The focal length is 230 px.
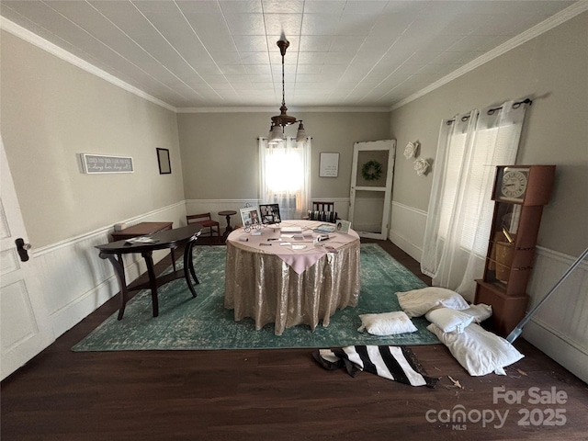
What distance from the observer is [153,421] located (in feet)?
4.63

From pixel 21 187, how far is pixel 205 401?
2.22 m

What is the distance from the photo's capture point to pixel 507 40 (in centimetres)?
210

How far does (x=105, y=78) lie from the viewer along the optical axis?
273 cm

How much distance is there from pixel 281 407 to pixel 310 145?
14.0 feet

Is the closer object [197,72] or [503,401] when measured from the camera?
[503,401]

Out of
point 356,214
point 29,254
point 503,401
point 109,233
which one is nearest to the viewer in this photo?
point 503,401

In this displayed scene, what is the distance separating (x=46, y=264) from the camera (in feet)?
6.68

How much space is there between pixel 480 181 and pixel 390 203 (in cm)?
230

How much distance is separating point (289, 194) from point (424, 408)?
12.9ft

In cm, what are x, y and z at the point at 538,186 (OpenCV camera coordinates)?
(188, -26, 176)

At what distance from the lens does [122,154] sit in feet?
9.97

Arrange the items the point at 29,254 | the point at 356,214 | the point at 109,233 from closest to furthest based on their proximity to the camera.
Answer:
the point at 29,254 → the point at 109,233 → the point at 356,214

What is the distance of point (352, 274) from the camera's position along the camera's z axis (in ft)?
8.00

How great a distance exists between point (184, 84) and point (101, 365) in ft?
11.1

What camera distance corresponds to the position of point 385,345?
1966mm

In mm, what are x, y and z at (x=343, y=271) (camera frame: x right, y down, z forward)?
(506, 525, 2363)

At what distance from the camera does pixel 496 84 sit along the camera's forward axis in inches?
90.4

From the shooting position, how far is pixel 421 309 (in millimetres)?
2316

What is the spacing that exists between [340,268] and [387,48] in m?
2.20

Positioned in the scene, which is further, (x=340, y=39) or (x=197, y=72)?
(x=197, y=72)

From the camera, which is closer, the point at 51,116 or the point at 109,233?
the point at 51,116

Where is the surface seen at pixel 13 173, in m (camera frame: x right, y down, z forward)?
(-2.22, -0.37, 1.81)
